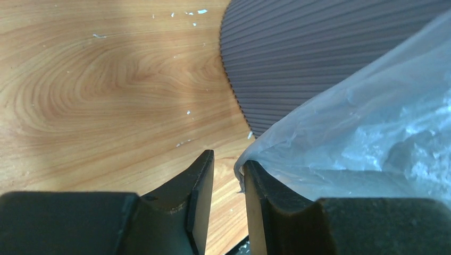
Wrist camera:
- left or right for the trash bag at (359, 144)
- right
